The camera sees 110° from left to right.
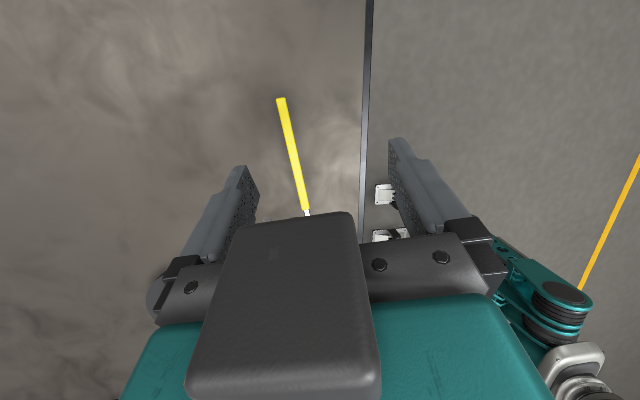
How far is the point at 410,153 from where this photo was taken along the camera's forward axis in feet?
0.41

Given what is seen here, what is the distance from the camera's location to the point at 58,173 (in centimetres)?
26.0

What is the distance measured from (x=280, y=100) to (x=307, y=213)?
143mm

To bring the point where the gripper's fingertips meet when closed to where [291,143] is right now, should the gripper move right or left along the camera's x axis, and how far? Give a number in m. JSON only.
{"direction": "left", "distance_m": 0.033}

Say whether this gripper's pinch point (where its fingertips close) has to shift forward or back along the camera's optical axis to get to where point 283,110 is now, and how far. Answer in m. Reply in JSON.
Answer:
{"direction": "forward", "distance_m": 0.099}

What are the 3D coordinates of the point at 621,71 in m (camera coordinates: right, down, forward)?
(1.579, -0.673, 1.182)

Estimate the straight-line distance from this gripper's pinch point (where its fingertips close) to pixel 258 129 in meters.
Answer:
0.15

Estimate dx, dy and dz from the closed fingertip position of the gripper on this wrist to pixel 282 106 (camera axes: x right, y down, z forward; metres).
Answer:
(-0.041, -0.084, 0.098)

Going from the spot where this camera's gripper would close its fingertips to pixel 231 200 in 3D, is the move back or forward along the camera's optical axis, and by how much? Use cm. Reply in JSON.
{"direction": "back", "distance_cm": 3.2}

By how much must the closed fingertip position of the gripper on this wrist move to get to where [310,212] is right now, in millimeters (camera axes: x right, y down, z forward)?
(-12, 39, 159)

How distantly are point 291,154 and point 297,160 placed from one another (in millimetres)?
10

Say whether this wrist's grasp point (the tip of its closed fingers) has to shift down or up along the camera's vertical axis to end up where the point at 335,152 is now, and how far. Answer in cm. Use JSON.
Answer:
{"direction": "up", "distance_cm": 4.0}

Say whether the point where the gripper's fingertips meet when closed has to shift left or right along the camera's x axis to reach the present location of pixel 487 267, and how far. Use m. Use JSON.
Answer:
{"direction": "right", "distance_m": 0.054}

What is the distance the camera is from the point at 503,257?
0.61 metres

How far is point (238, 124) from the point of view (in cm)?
26.6

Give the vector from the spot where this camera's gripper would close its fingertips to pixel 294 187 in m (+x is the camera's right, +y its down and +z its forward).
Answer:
(-0.033, 0.005, 0.144)

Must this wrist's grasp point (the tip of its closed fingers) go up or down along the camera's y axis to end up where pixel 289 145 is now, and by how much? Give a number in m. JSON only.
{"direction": "up", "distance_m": 0.044}

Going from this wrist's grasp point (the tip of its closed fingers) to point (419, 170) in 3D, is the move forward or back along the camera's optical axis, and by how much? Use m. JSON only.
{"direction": "back", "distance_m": 0.045}

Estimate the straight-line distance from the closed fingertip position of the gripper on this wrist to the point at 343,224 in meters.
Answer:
0.11
